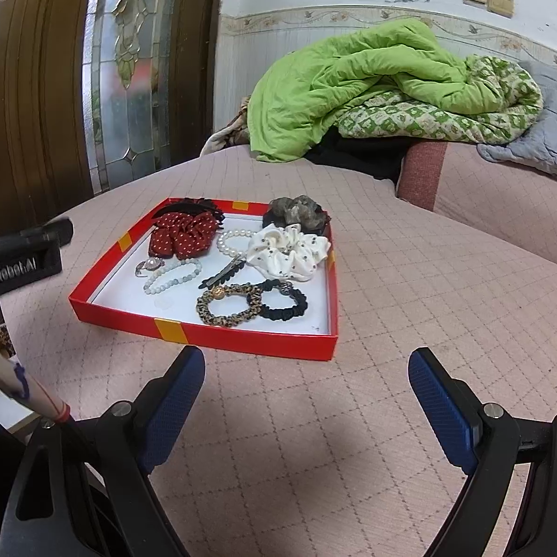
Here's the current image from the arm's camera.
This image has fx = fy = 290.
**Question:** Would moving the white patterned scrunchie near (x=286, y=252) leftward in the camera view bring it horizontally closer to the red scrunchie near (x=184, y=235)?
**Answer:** Yes

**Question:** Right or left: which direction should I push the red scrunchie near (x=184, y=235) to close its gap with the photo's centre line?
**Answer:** Right

